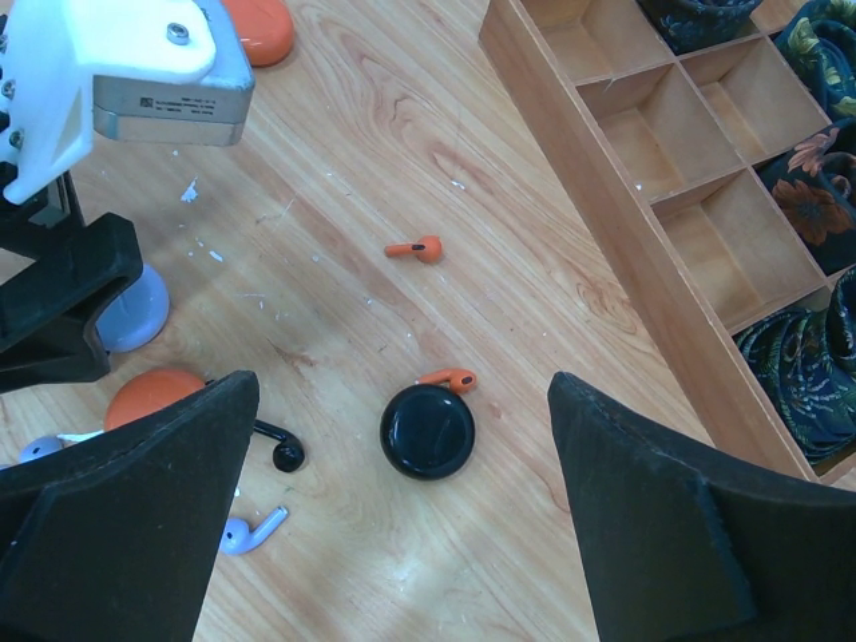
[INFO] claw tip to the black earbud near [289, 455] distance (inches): 5.1
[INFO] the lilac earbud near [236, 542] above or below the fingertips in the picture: below
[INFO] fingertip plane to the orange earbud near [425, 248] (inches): 5.6
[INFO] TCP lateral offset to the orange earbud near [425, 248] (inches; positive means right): 0.3
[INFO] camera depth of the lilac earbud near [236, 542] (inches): 9.3
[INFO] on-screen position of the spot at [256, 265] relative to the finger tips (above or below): above
